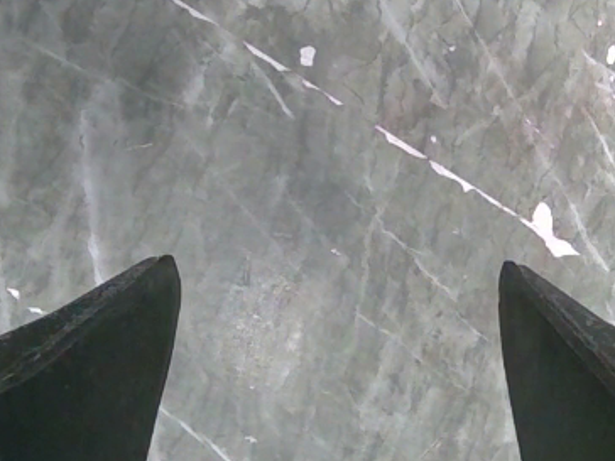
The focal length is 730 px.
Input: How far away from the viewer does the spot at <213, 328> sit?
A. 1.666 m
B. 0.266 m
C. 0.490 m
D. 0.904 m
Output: B
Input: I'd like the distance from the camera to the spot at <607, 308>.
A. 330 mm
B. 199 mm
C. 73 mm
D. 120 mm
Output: A
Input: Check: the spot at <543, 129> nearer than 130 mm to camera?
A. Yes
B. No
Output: B
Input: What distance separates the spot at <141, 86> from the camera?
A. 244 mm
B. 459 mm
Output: A
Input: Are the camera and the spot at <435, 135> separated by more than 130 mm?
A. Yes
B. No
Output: A
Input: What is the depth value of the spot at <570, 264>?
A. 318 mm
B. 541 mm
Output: A
